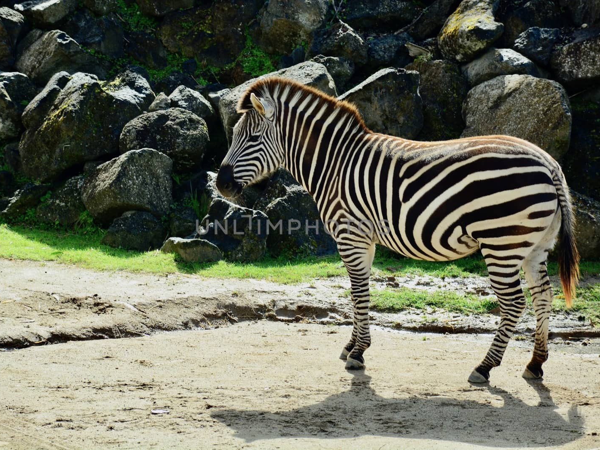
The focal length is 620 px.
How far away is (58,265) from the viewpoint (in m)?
9.38

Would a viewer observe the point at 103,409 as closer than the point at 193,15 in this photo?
Yes

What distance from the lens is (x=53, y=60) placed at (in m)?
13.3

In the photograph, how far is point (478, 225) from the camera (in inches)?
220

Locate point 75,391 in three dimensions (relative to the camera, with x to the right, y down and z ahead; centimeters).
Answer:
(-192, 143, 529)

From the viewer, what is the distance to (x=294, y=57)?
13.7 m

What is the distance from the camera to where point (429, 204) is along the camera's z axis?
19.1 ft

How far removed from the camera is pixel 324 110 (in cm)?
678

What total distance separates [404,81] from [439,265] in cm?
374

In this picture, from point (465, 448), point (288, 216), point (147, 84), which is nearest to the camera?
point (465, 448)

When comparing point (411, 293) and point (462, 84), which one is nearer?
point (411, 293)

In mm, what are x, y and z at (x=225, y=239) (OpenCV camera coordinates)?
(-1237, 239, 10320)

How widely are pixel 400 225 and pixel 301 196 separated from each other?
4.94 m

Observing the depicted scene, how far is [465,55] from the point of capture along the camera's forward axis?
12.3 metres

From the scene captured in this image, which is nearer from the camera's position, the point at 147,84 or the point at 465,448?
the point at 465,448

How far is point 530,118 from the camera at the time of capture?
1095cm

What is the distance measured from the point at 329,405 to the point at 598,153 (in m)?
8.26

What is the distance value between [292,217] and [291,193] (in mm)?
443

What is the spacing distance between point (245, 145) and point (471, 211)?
2.70m

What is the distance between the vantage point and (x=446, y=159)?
579 cm

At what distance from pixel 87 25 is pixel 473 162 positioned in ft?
37.3

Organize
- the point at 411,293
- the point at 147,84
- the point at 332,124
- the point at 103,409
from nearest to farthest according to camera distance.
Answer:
1. the point at 103,409
2. the point at 332,124
3. the point at 411,293
4. the point at 147,84

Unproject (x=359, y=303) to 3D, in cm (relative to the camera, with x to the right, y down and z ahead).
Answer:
(62, 82, 647)
